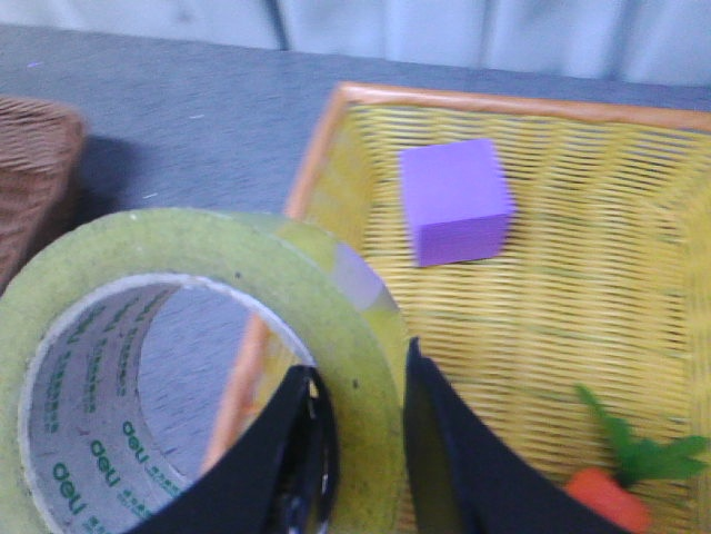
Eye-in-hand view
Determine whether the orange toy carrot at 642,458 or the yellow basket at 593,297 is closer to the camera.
Looks like the orange toy carrot.
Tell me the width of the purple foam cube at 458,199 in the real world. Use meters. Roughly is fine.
0.07m
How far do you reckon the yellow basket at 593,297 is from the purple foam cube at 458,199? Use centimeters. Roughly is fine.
Somewhere around 12cm.
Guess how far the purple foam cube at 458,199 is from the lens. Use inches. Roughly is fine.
13in from the camera.
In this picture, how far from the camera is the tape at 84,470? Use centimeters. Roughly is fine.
It's 12cm away.
